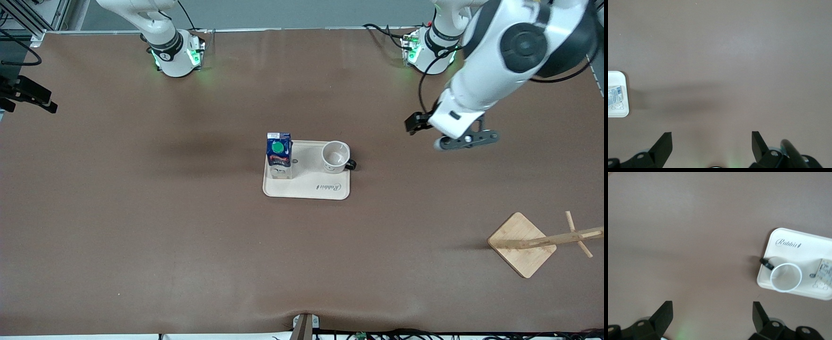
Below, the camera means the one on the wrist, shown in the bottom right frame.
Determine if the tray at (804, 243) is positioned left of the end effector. No.
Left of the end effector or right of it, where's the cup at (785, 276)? Right.
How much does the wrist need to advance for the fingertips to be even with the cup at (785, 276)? 31.3 centimetres.
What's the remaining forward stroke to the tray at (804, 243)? 30.8 centimetres.
